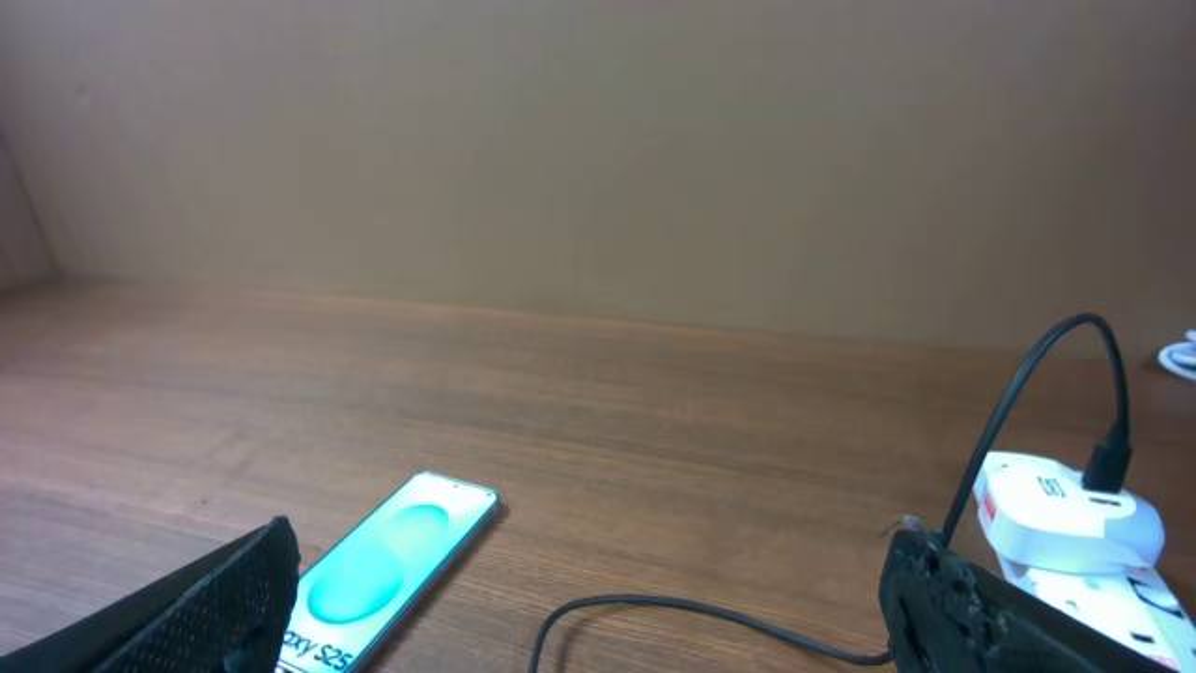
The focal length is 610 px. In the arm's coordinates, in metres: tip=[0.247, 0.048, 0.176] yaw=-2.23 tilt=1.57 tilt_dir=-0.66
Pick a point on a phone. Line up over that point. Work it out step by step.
Phone: pixel (363, 587)
Where the gripper would land: below the picture
Error right in the picture ≈ -0.129 m
Error up in the picture ≈ 0.163 m
Picture right, in the arm's axes = (cos(yaw), sin(yaw)) = (cos(-2.23), sin(-2.23)) = (-0.612, -0.790)
Picture up, in the arm's axes = (-sin(yaw), cos(yaw)) = (0.790, -0.612)
Move = error right · picture right + error up · picture up = -0.129 · (-0.612, -0.790) + 0.163 · (0.790, -0.612) = (0.208, 0.002) m
Target = tip + move = (0.247, 0.048) + (0.208, 0.002) = (0.455, 0.050) m
Distance to move = √(0.208² + 0.002²) = 0.208 m
Lined up before moving (within 0.02 m)? 0.208 ≥ 0.02, so no
